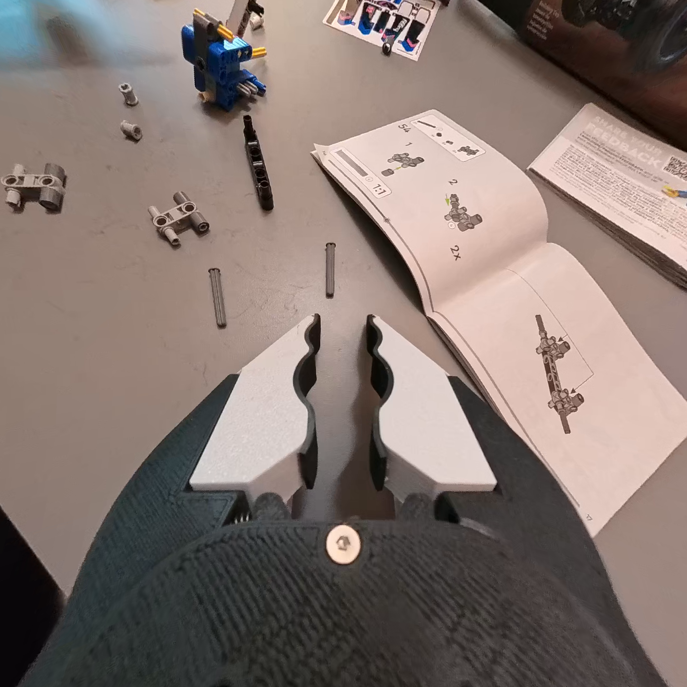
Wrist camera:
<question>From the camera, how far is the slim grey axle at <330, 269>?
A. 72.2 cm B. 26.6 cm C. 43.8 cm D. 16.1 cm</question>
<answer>D</answer>
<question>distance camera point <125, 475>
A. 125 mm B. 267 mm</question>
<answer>A</answer>
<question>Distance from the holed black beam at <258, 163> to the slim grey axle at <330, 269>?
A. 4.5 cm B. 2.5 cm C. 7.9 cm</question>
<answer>C</answer>
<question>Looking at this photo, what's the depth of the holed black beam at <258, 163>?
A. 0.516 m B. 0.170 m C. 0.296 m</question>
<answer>B</answer>
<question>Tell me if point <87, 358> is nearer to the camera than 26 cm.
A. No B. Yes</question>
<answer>B</answer>
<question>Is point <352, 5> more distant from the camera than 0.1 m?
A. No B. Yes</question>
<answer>B</answer>
